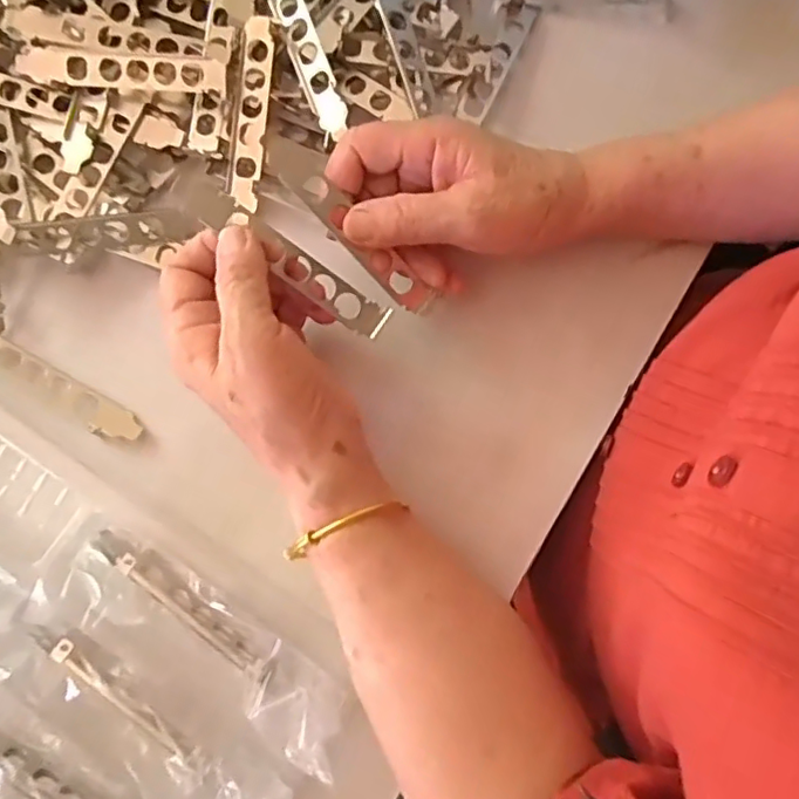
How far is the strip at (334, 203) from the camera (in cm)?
35.3
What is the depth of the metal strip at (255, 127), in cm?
39.6
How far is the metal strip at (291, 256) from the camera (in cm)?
33.9
